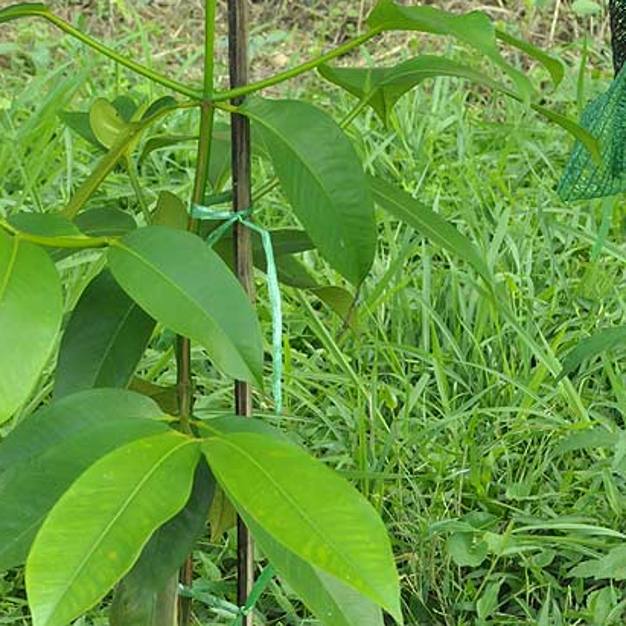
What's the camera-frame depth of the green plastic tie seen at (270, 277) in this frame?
1.84 m
